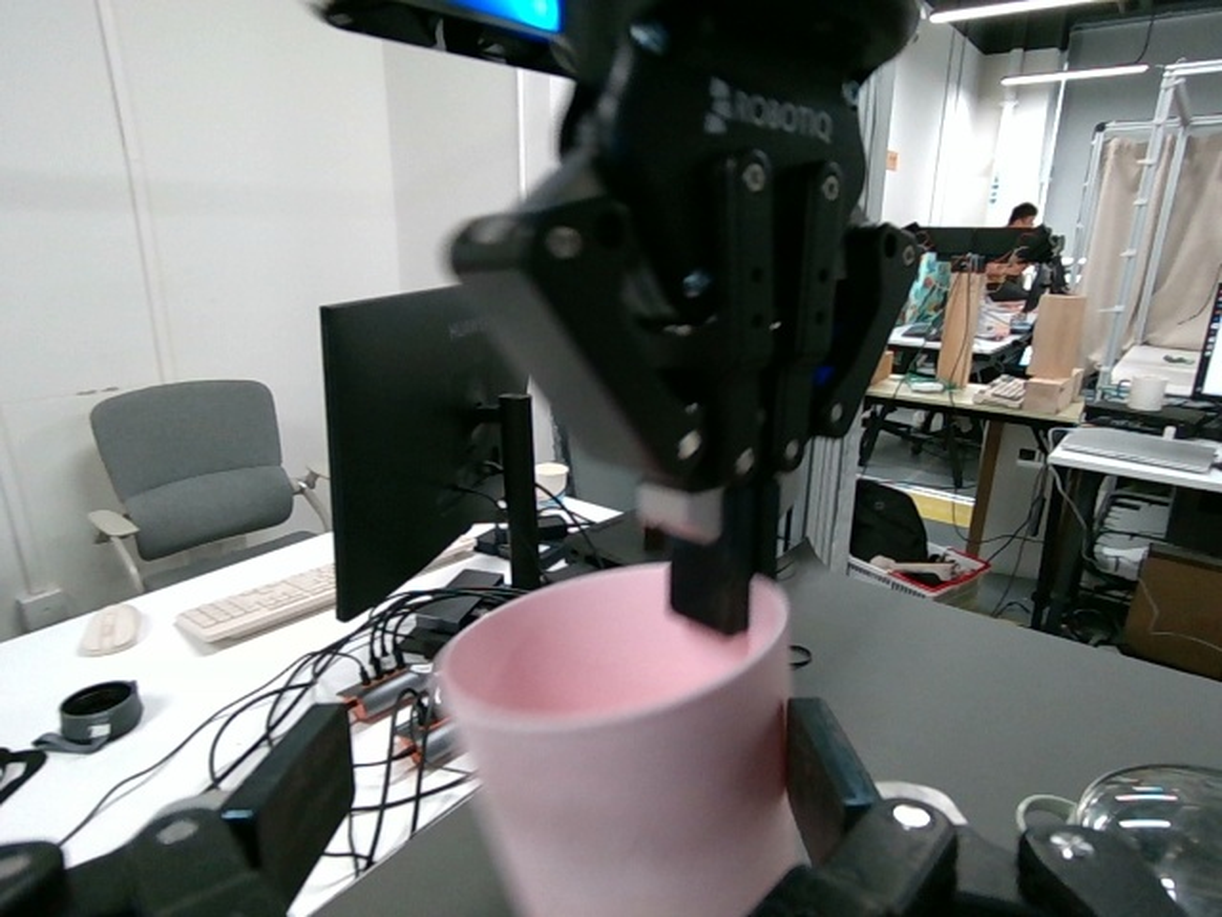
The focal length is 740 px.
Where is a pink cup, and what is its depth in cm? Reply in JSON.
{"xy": [621, 726], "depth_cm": 12.5}
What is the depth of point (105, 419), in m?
1.852
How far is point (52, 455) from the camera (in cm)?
190.6
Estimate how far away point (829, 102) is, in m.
0.156
